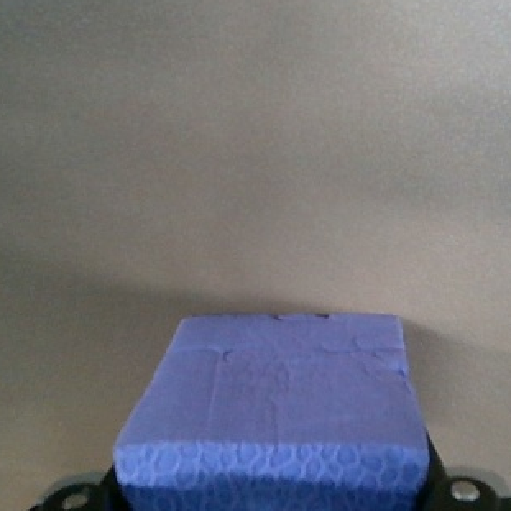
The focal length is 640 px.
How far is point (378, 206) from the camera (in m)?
0.159
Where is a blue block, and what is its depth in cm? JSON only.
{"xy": [275, 454], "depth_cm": 11.1}
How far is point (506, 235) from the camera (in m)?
0.160
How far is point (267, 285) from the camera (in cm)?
16.7
